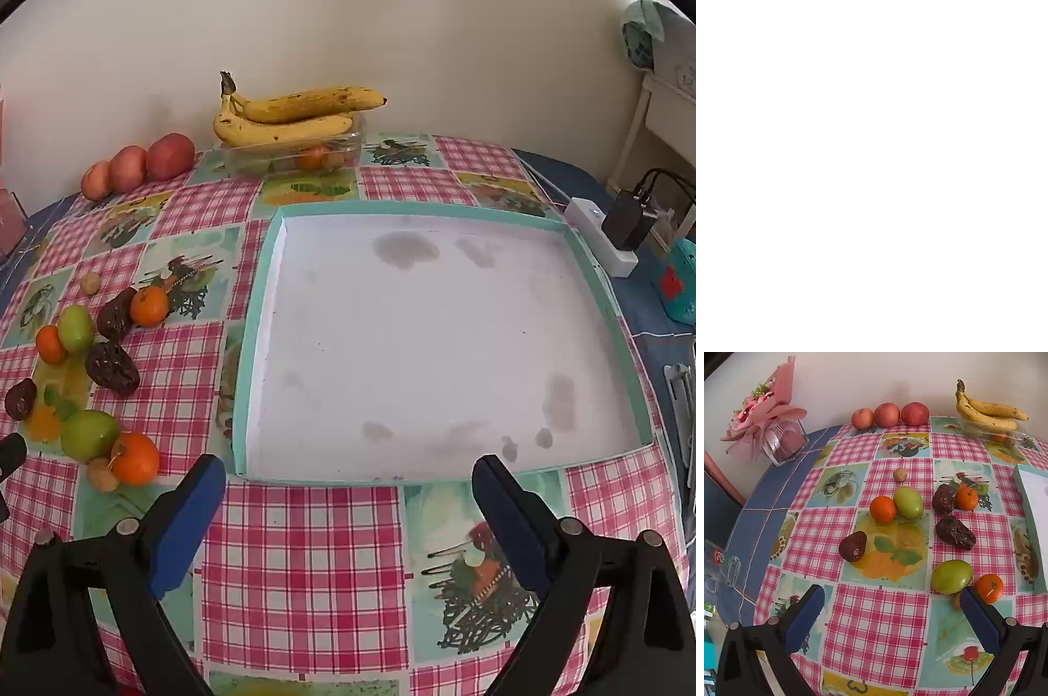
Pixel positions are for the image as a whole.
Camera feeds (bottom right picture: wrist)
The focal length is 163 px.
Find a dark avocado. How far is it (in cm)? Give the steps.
Pixel: (853, 546)
Endpoints: (840, 556), (866, 539)
Size in pixels = √((866 − 840)² + (556 − 539)²) = 31 px
Real size ≈ 4.2 cm
Distance from the camera = focal length × real size ÷ size in pixels = 163 × 4.2 ÷ 31 = 22.1 cm
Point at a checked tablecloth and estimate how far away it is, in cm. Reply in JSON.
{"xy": [877, 617], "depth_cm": 18.3}
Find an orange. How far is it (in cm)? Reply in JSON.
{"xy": [990, 588], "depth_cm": 14.8}
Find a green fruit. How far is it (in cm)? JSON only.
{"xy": [951, 576], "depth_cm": 16.1}
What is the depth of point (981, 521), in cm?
21.5
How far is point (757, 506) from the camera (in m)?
0.345
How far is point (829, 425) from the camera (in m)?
0.469
